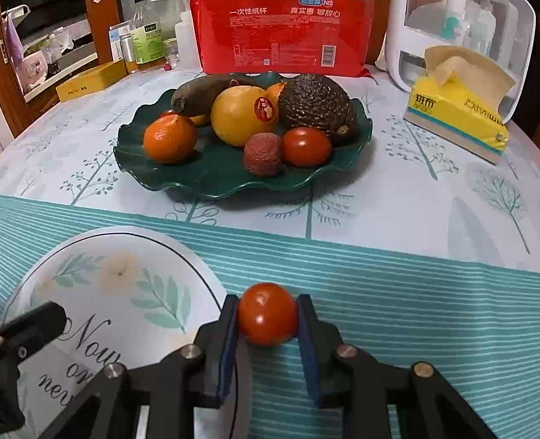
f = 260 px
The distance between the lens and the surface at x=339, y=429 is 8.5 cm.
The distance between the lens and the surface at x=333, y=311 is 12.6 cm.
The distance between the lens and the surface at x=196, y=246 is 15.5 cm.
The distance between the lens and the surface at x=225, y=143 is 22.0 cm.
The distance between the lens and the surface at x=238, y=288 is 13.6 cm.
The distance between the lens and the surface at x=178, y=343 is 11.4 cm.
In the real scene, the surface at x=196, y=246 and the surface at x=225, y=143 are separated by 10.7 cm, point to point.
